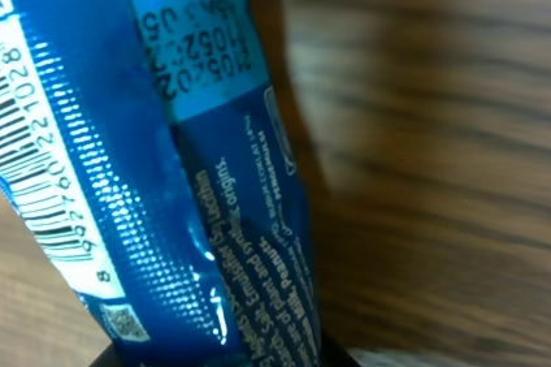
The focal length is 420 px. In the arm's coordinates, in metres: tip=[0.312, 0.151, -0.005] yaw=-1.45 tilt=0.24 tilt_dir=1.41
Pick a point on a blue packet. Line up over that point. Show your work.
Blue packet: at (87, 57)
Spot straight below the gripper: (231, 318)
Error right in the picture ≈ -0.011 m
Error up in the picture ≈ 0.062 m
Picture right, in the arm's axes = (cos(yaw), sin(yaw)) = (cos(-1.45), sin(-1.45)) = (0.121, -0.993)
Picture up, in the arm's axes = (-sin(yaw), cos(yaw)) = (0.993, 0.121)
Move = error right × picture right + error up × picture up = -0.011 × (0.121, -0.993) + 0.062 × (0.993, 0.121) = (0.060, 0.018) m
New position = tip + move = (0.312, 0.151) + (0.060, 0.018) = (0.372, 0.169) m
Distance to move = √(0.060² + 0.018²) = 0.063 m
Lined up to begin with (within 0.02 m)? 0.063 ≥ 0.02, so no
